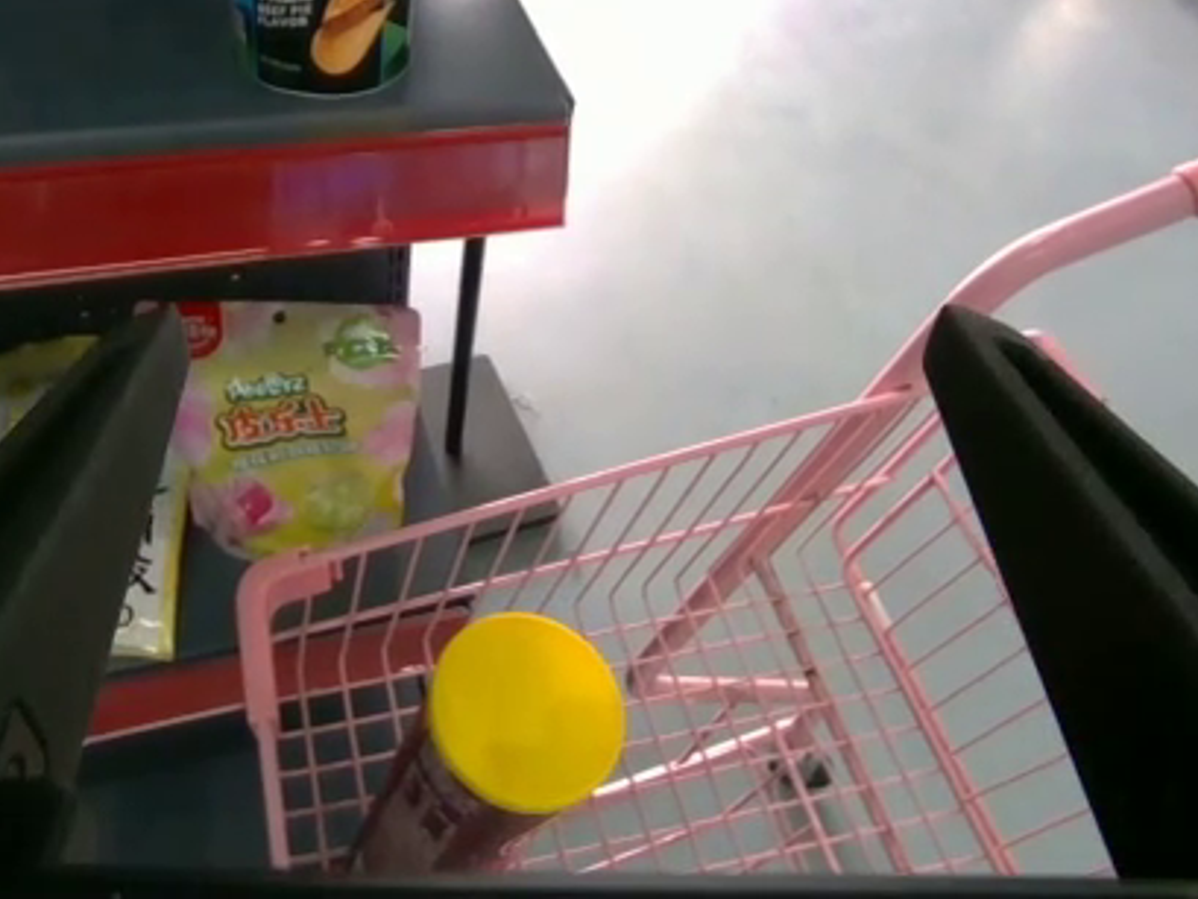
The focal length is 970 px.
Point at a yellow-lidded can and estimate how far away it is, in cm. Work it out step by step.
Position in the image: (511, 754)
Opposite edges: (418, 727), (580, 801)
Size in the image = √((580 − 418)² + (801 − 727)²) = 178 px
Actual size ≈ 5.8 cm
Distance = focal length × actual size / size in the image = 970 × 5.8 / 178 = 31.6 cm
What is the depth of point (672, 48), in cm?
210.4
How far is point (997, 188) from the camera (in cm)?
189.7
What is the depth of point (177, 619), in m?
0.636
